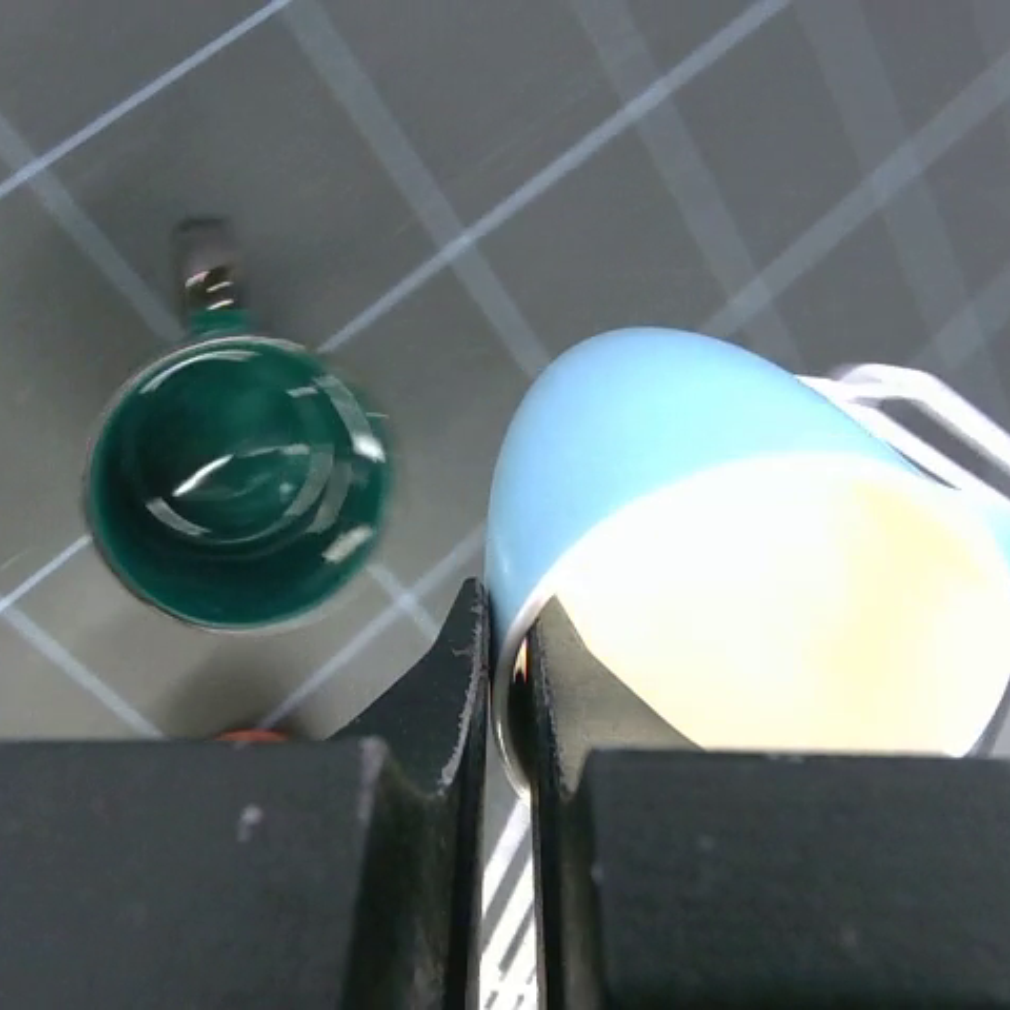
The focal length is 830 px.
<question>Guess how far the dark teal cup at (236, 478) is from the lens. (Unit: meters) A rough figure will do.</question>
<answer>Approximately 0.31 meters.</answer>
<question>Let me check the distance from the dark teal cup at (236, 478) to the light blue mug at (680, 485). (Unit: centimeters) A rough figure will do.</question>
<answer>Approximately 24 centimeters.</answer>
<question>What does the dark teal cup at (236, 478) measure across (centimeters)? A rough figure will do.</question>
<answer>Approximately 9 centimeters.</answer>
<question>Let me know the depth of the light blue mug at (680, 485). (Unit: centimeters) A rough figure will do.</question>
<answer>Approximately 11 centimeters.</answer>
